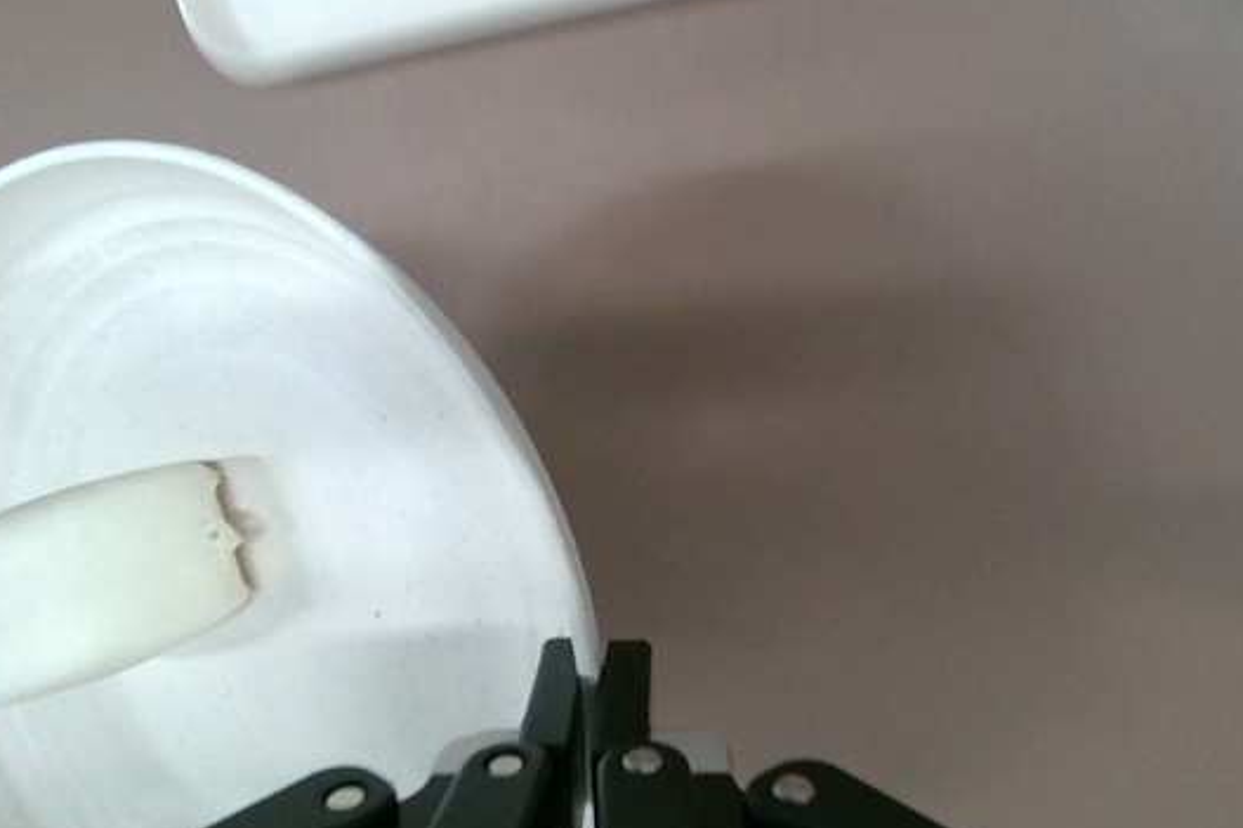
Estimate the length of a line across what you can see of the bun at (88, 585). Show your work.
True size ~ 3.7 cm
Edges: (58, 494), (117, 670)
Size in the image = sqrt((117 - 58)**2 + (670 - 494)**2) = 186 px
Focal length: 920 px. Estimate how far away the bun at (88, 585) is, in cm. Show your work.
Depth = focal length * true size / size in the image = 920 * 3.7 / 186 = 18.3 cm
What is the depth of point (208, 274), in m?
0.175
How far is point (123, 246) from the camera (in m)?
0.177
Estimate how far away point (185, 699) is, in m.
0.205
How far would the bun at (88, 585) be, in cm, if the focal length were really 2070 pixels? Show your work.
Depth = focal length * true size / size in the image = 2070 * 3.7 / 186 = 41.2 cm
